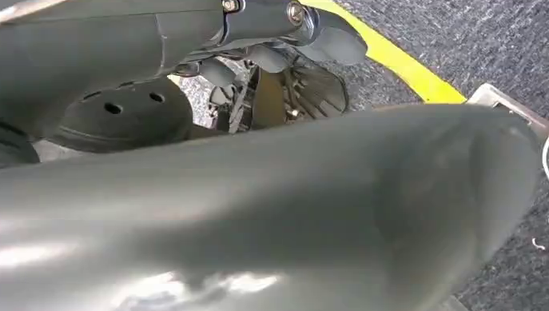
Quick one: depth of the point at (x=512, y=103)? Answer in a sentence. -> In camera coordinates, the point at (x=512, y=103) has a depth of 55.6 centimetres.
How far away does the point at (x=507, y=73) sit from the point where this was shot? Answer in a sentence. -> The point at (x=507, y=73) sits 54.7 centimetres from the camera.
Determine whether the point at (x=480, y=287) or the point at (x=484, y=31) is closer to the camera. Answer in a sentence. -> Between the point at (x=480, y=287) and the point at (x=484, y=31), the one that comes first in depth is the point at (x=484, y=31).
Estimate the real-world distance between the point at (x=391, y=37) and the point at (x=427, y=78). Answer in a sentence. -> The point at (x=391, y=37) and the point at (x=427, y=78) are 9.6 centimetres apart.
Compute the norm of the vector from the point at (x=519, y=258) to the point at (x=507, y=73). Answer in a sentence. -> The direct distance between the point at (x=519, y=258) and the point at (x=507, y=73) works out to 33.7 centimetres.
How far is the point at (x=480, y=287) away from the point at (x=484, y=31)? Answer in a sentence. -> distance from the point at (x=480, y=287) to the point at (x=484, y=31) is roughly 47.9 centimetres
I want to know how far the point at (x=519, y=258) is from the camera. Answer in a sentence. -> The range from the camera to the point at (x=519, y=258) is 62.7 centimetres.
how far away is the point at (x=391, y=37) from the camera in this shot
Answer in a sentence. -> Seen from the camera, the point at (x=391, y=37) lies at a depth of 60.6 centimetres.
